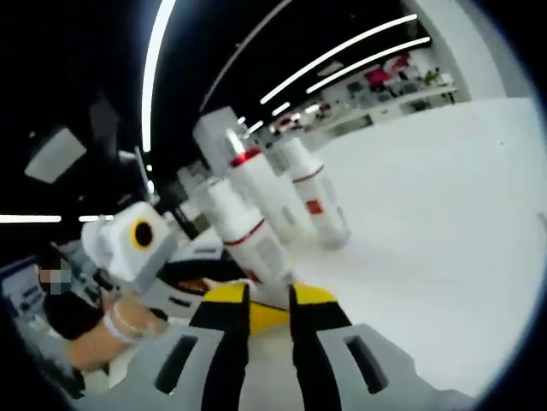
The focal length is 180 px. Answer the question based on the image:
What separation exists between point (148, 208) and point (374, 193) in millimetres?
275

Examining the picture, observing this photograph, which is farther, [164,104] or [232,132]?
[164,104]

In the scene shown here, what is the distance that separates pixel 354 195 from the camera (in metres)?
0.256

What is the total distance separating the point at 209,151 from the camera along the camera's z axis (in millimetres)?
4364

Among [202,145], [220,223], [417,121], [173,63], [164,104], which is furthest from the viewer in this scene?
[202,145]

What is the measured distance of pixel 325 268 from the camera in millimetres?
161

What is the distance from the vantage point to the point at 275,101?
468.2 centimetres

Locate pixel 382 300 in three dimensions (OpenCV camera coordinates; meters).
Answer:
(0.078, 0.066, 0.097)

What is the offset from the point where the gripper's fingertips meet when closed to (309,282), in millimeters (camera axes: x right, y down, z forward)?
(24, 16, 29)

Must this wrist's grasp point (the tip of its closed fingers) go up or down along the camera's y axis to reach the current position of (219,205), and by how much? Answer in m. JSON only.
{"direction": "up", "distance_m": 0.055}

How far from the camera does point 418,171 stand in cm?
19.9

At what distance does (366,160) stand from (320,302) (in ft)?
1.209

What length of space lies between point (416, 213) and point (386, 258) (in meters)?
0.065

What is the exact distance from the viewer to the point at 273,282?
0.113m

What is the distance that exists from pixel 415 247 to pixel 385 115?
6.988ft

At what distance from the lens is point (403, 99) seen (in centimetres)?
148.0

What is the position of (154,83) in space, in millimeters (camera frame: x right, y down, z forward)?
(-1659, -1729, 1733)

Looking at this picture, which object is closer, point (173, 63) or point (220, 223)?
point (220, 223)

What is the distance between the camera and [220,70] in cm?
274.7

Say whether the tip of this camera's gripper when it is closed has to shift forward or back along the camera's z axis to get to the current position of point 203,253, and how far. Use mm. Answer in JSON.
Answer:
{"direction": "forward", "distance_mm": 42}

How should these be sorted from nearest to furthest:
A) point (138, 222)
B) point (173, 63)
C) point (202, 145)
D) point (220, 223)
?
point (220, 223)
point (138, 222)
point (173, 63)
point (202, 145)

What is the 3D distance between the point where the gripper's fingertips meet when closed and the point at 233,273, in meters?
0.062

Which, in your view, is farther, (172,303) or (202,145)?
(202,145)

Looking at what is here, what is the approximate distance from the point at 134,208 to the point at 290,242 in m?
0.189

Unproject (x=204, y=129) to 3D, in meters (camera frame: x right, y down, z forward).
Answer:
(-1.690, -1.922, 4.105)

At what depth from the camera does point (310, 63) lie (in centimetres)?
353.1

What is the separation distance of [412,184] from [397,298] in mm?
167
